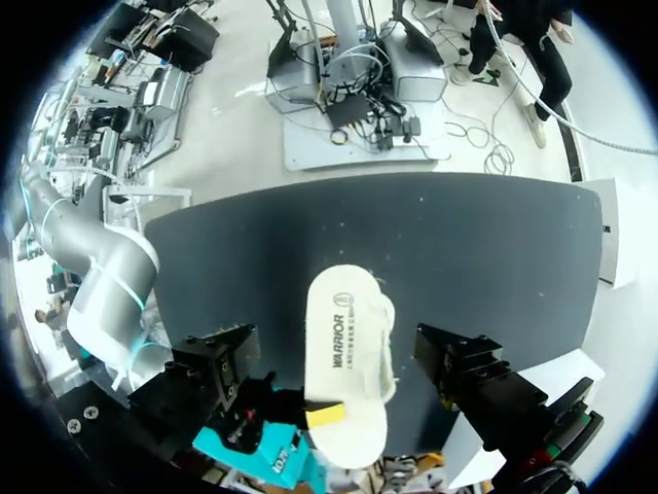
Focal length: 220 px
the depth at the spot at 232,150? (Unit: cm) 110.3 cm
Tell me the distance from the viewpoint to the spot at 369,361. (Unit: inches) 6.9 in
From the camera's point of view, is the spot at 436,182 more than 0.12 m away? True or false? true
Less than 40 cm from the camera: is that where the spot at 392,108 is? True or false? false
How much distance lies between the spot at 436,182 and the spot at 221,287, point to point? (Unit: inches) 16.8 in
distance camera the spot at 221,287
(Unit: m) 0.391 m
